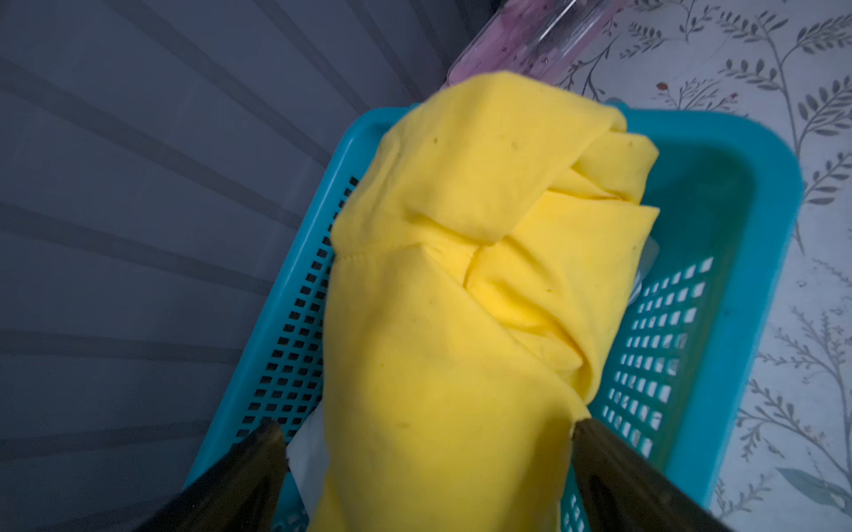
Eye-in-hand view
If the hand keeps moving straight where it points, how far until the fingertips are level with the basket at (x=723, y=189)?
60 mm

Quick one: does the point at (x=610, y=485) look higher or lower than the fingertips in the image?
lower

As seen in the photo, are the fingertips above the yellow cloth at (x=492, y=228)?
no

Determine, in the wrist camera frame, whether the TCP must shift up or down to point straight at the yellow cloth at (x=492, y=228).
up

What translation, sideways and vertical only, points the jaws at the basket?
122 mm right; 59 mm up

